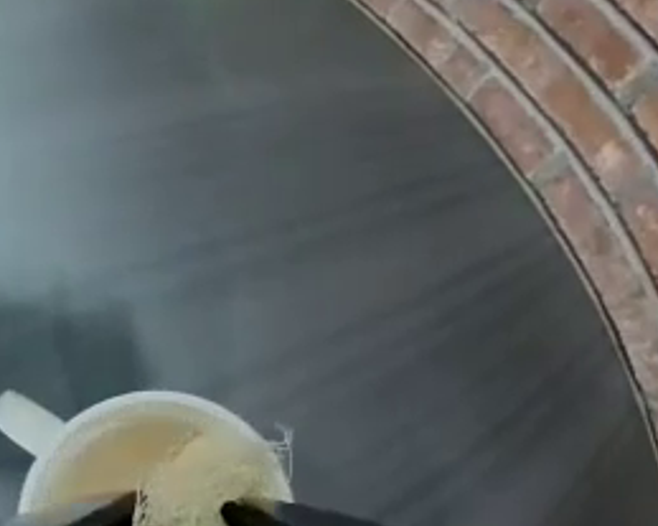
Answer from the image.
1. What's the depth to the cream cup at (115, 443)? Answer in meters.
0.101 meters
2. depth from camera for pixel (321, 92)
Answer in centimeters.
37.3 centimeters
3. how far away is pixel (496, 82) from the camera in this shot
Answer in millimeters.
428 millimeters
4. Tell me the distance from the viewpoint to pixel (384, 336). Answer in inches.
10.7 inches
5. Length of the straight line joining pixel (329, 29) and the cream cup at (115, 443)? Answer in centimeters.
49.0 centimeters
